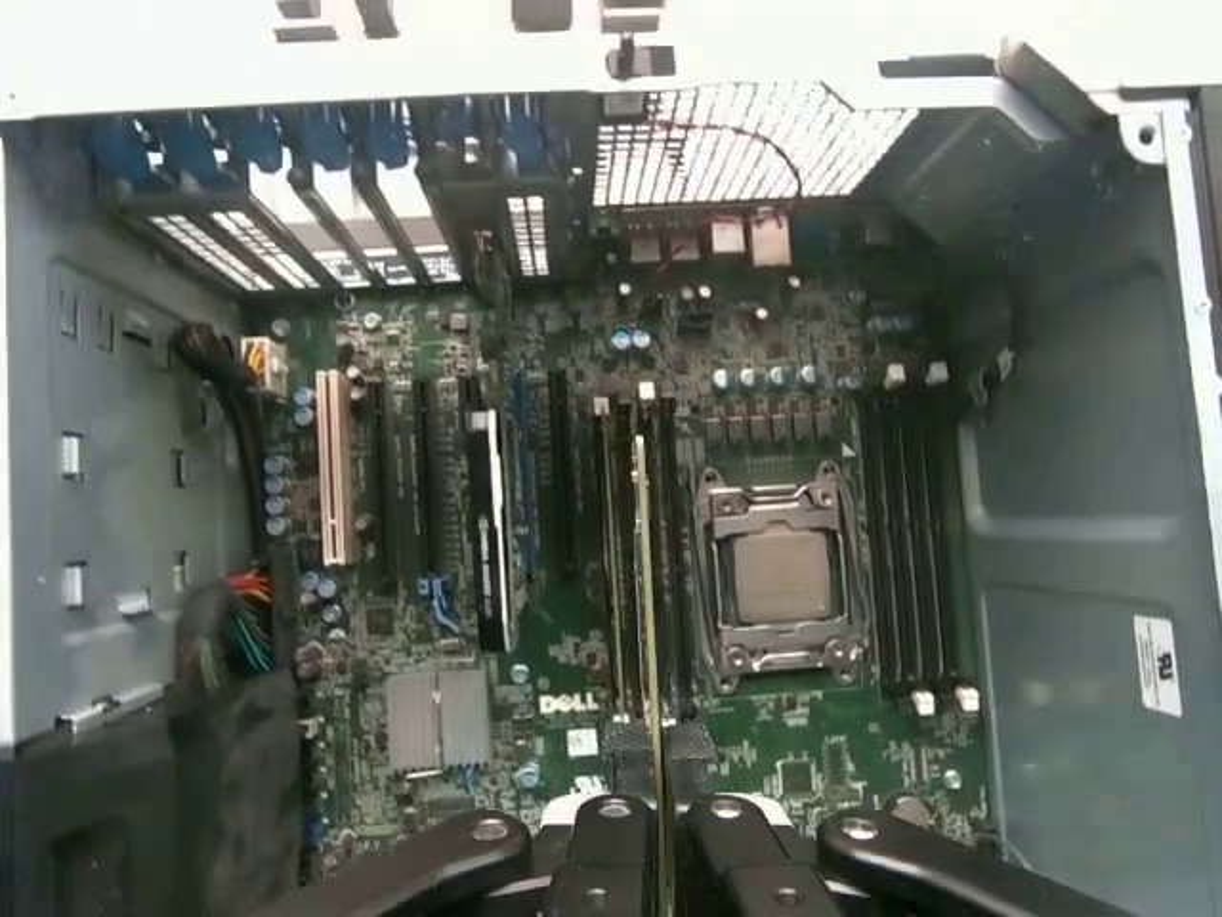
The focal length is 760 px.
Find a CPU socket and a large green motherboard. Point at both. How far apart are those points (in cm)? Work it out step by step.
CPU socket: pixel (774, 558), depth ≈ 34.3 cm
Large green motherboard: pixel (426, 725), depth ≈ 32.9 cm
Gap in the image plane ≈ 17.0 cm
Depth gap = 34.3 - 32.9 = 1.4 cm
Total distance = sqrt(gap in the image plane^2 + depth gap^2) = sqrt(17.0^2 + 1.4^2) = 17.1 cm
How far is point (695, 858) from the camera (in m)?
0.103
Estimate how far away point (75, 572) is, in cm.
22.0
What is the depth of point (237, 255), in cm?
29.3
